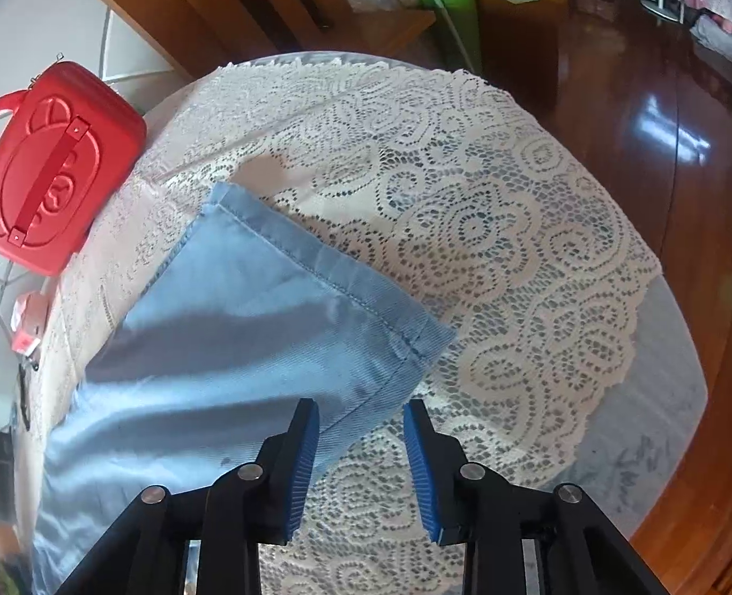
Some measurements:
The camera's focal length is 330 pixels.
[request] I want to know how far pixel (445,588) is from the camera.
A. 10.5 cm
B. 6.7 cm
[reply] A
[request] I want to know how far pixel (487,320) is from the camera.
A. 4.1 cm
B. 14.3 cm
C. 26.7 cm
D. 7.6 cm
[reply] B
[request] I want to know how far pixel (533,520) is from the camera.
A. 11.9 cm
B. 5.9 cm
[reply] B
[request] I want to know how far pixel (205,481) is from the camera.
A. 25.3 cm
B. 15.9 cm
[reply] B
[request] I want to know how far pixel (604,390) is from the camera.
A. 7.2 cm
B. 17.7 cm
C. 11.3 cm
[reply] C
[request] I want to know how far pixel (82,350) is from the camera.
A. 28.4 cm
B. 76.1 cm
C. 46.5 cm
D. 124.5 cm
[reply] A
